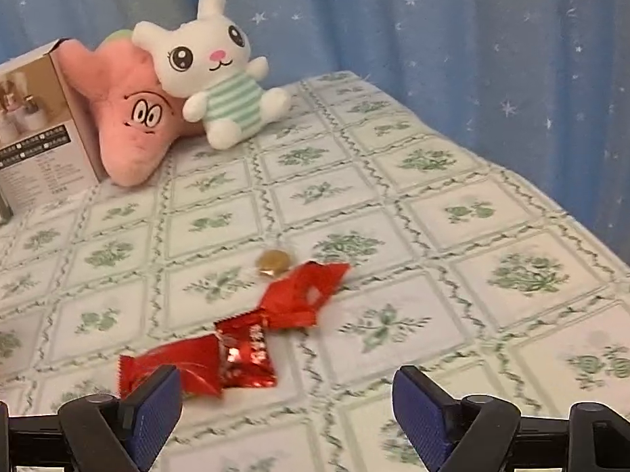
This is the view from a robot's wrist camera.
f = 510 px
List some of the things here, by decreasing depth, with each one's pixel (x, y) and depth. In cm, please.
pink starfish plush: [137, 122], 57.3 cm
small beige round object: [272, 263], 37.6 cm
red snack packet: [294, 300], 31.3 cm
red snack packet: [247, 362], 29.2 cm
red snack packet: [197, 360], 28.9 cm

